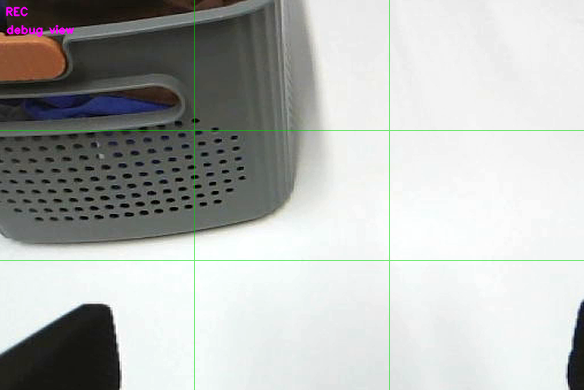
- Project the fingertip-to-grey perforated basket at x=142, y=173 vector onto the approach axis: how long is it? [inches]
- 9.9 inches
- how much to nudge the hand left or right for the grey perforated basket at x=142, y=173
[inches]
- 5.1 inches left
